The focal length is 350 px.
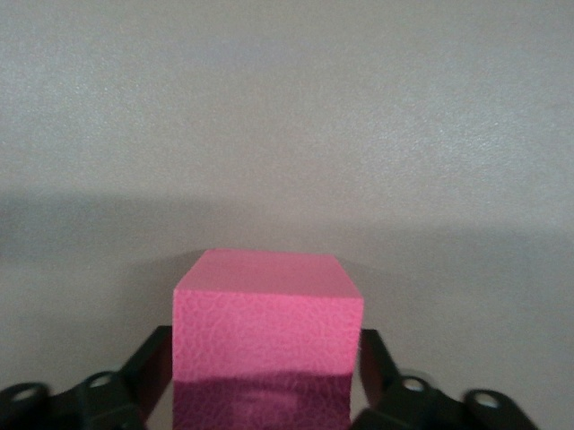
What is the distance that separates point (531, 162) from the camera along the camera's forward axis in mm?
166

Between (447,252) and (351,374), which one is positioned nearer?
(351,374)

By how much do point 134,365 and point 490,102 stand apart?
0.19 m

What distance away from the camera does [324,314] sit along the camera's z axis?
0.11 metres

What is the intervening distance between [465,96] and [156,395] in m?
0.19

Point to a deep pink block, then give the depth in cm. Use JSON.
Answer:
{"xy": [268, 346], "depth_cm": 10.8}

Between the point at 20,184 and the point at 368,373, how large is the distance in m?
0.17

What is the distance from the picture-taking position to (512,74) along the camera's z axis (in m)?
0.16

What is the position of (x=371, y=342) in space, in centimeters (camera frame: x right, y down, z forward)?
(3.3, 4.9, 13.8)

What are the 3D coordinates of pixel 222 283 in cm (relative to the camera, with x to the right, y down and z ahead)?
(-2.2, 2.1, 11.4)

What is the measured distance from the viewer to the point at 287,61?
155 millimetres

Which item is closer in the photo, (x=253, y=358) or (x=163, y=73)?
(x=253, y=358)

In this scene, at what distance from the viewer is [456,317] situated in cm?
17.3

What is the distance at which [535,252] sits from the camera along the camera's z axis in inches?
6.74

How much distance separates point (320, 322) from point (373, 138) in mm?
92

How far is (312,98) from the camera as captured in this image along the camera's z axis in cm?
15.7

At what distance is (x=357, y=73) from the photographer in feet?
0.52
